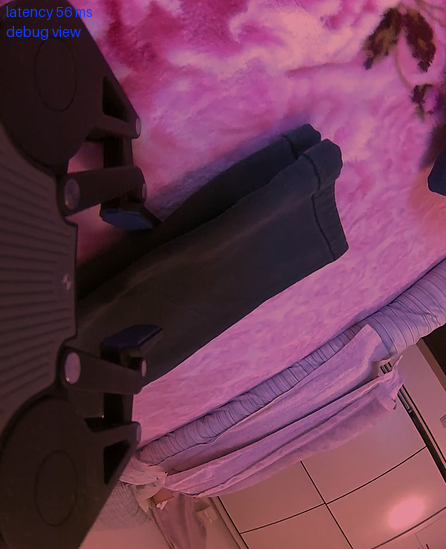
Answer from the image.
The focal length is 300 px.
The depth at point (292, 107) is 12.8 cm.
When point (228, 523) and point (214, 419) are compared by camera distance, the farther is point (228, 523).
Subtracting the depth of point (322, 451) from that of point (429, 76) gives -52.4 cm.
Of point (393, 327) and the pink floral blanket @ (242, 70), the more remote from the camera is point (393, 327).
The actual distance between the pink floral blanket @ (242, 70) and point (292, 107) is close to 3.7 cm.
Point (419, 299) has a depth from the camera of 65.3 cm.
